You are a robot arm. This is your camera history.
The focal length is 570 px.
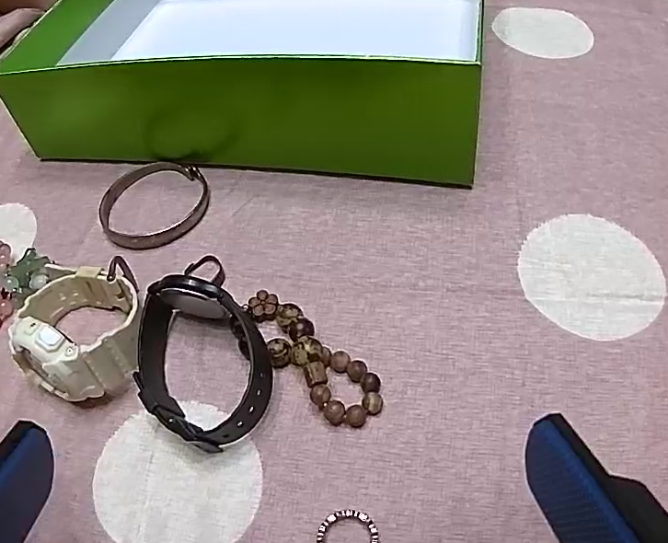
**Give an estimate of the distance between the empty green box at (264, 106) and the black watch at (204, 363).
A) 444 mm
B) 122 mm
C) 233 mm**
B) 122 mm

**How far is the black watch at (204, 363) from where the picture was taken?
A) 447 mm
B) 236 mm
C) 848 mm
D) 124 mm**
B) 236 mm

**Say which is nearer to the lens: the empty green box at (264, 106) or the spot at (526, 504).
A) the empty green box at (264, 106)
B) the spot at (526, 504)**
B) the spot at (526, 504)

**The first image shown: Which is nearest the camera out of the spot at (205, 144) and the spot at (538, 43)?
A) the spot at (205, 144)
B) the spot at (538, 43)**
A) the spot at (205, 144)

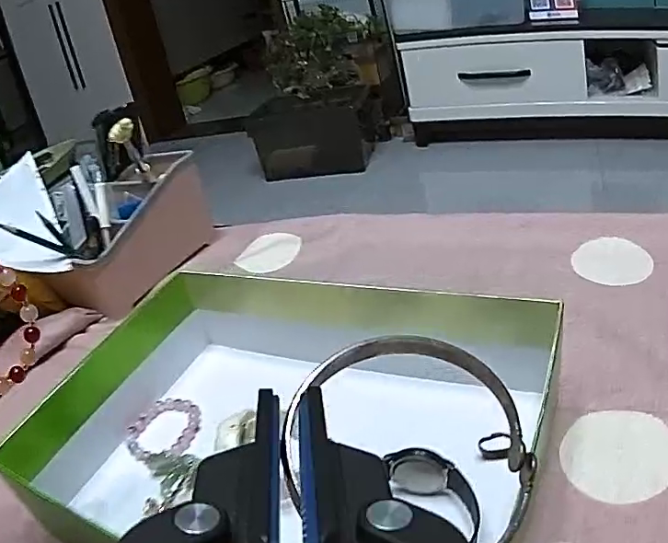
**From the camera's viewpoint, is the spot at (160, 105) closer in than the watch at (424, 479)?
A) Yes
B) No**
B) No

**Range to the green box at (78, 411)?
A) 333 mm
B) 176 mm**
A) 333 mm

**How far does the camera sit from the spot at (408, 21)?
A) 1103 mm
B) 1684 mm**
B) 1684 mm

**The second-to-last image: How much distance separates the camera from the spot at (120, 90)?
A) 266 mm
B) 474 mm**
A) 266 mm

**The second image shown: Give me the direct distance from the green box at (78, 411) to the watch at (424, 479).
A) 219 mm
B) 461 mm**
A) 219 mm

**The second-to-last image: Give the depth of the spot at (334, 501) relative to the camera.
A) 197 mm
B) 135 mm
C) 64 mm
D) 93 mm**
A) 197 mm

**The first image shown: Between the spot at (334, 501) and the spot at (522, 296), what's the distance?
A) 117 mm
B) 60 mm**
A) 117 mm

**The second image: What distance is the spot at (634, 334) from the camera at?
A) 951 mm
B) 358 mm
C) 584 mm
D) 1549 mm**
B) 358 mm

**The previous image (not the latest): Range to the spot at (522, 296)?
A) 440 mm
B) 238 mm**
B) 238 mm

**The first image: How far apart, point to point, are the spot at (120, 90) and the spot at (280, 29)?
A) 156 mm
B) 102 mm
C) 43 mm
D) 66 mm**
A) 156 mm

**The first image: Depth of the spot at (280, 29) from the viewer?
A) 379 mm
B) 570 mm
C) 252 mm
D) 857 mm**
A) 379 mm

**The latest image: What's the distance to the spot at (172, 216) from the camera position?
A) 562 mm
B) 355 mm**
A) 562 mm

